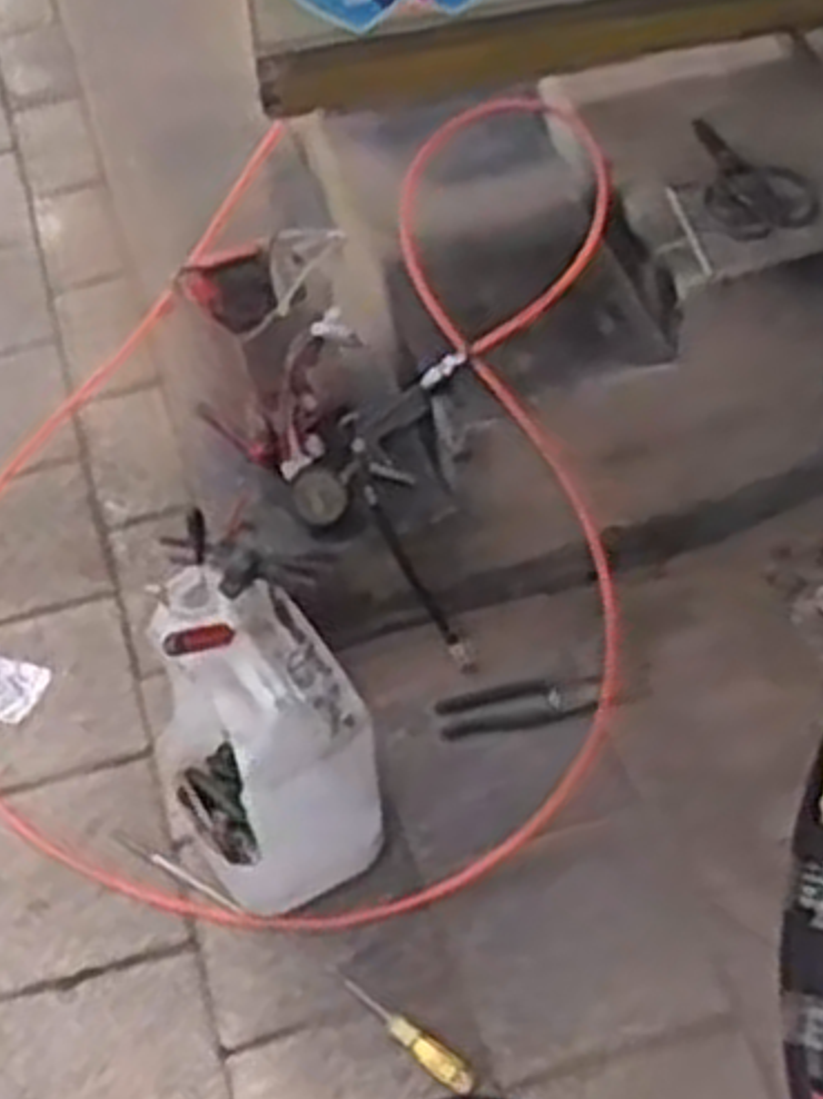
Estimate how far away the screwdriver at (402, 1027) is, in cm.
165.4
